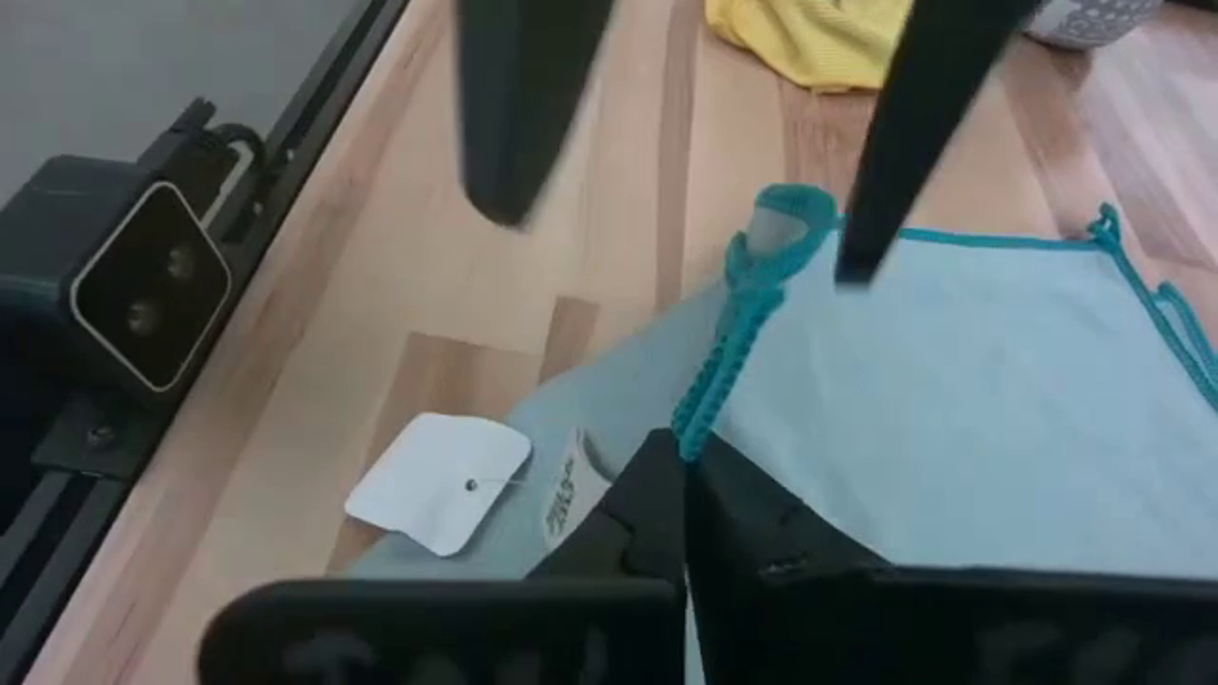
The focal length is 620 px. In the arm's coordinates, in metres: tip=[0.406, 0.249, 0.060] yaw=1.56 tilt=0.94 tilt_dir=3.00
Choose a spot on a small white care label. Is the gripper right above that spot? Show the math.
Small white care label: pixel (429, 488)
Spot straight below the gripper: (602, 556)
Error right in the picture: about -0.050 m
Error up in the picture: about 0.016 m
Picture right, in the arm's axes = (cos(yaw), sin(yaw)) = (cos(1.56), sin(1.56)) = (0.011, 1.000)
Picture up, in the arm's axes = (-sin(yaw), cos(yaw)) = (-1.000, 0.011)
Move = error right * picture right + error up * picture up = -0.050 * (0.011, 1.000) + 0.016 * (-1.000, 0.011) = (-0.017, -0.050) m
Goal = tip + move = (0.406, 0.249) + (-0.017, -0.050) = (0.389, 0.199) m
Distance to move = sqrt((-0.017)^2 + (-0.050)^2) = 0.053 m
Lined up (within 0.02 m)? 0.053 >= 0.02, so no
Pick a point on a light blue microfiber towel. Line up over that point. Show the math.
Light blue microfiber towel: pixel (971, 402)
Spot straight below the gripper: (602, 556)
Error right in the picture: about 0.134 m
Error up in the picture: about 0.059 m
Picture right, in the arm's axes = (cos(yaw), sin(yaw)) = (cos(1.56), sin(1.56)) = (0.011, 1.000)
Picture up, in the arm's axes = (-sin(yaw), cos(yaw)) = (-1.000, 0.011)
Move = error right * picture right + error up * picture up = 0.134 * (0.011, 1.000) + 0.059 * (-1.000, 0.011) = (-0.058, 0.135) m
Goal = tip + move = (0.406, 0.249) + (-0.058, 0.135) = (0.348, 0.384) m
Distance to move = sqrt((-0.058)^2 + 0.135^2) = 0.147 m
Lined up to begin with (within 0.02 m)? 0.147 >= 0.02, so no
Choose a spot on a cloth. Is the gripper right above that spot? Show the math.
Cloth: pixel (823, 40)
Spot straight below the gripper: (602, 556)
Error right in the picture: about 0.108 m
Error up in the picture: about 0.255 m
Picture right, in the arm's axes = (cos(yaw), sin(yaw)) = (cos(1.56), sin(1.56)) = (0.011, 1.000)
Picture up, in the arm's axes = (-sin(yaw), cos(yaw)) = (-1.000, 0.011)
Move = error right * picture right + error up * picture up = 0.108 * (0.011, 1.000) + 0.255 * (-1.000, 0.011) = (-0.254, 0.111) m
Goal = tip + move = (0.406, 0.249) + (-0.254, 0.111) = (0.152, 0.360) m
Distance to move = sqrt((-0.254)^2 + 0.111^2) = 0.277 m
Lined up (within 0.02 m)? 0.277 >= 0.02, so no
